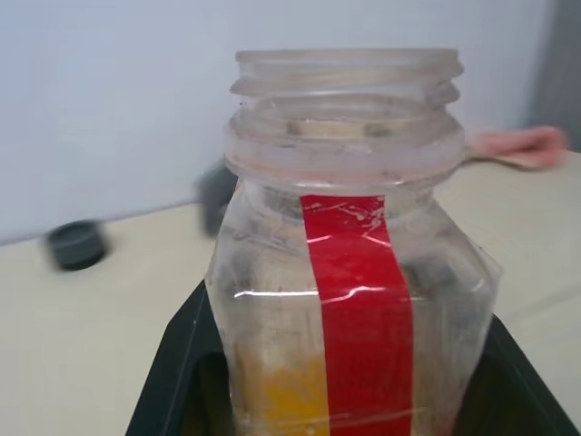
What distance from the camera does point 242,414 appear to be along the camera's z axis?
6.5 cm

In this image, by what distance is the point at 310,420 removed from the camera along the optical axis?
0.063 metres

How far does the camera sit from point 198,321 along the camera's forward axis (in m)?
0.068

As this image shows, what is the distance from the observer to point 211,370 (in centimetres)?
6.2

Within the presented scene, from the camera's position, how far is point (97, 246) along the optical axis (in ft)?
1.376

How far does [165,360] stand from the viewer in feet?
0.203

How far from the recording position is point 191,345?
0.063m

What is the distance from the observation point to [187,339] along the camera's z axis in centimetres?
6.5
